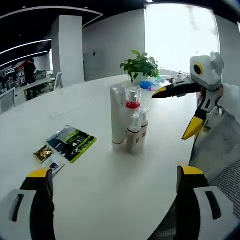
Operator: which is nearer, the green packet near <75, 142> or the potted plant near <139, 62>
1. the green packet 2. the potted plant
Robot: 1.
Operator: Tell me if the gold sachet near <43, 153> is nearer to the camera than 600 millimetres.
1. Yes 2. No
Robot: 1.
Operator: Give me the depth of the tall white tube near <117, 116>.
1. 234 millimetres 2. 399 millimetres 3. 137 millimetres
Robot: 1.
